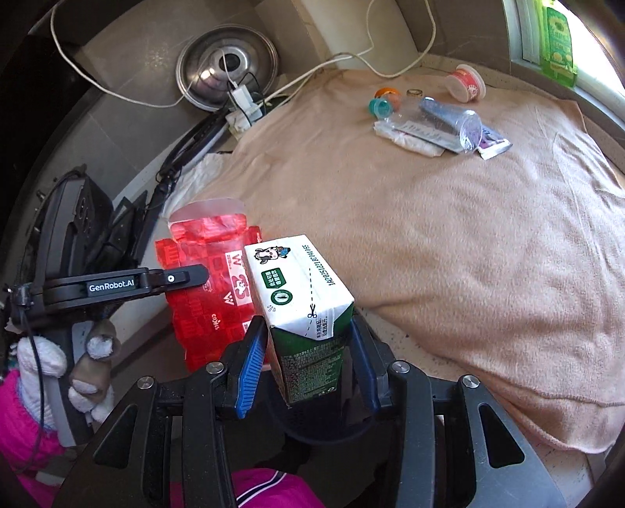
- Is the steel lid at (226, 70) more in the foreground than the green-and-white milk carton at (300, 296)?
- No.
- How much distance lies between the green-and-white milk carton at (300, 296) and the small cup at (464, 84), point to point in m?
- 0.415m.
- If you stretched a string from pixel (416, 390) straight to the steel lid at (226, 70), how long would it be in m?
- 0.736m.
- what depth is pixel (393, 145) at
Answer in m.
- 0.270m.
